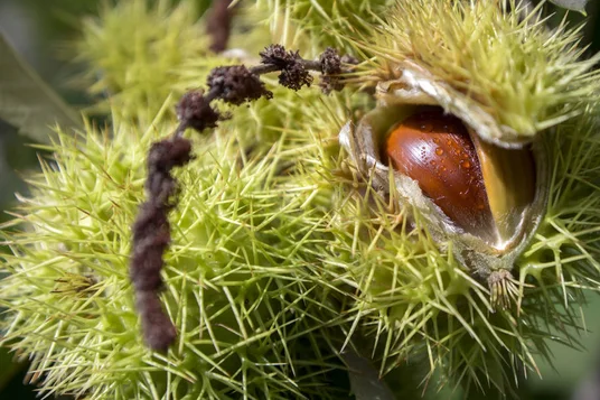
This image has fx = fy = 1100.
Input: Looking at this photo, what's the depth of the brown chestnut nut @ <463, 173>, in m? Reply in plain English.
Output: About 0.178 meters.
Input: what is distance of the spot at pixel <293, 223> to the camera
Answer in m. Reply in plain English.
Output: Maybe 0.180 meters.
Input: Range to the spot at pixel <399, 118>, in m? Reply in plain English.
Output: 0.187 meters from the camera.
Input: Could you estimate how far the spot at pixel <287, 0> is from the camera, in m? Reply in plain English.
Output: Looks like 0.196 meters.
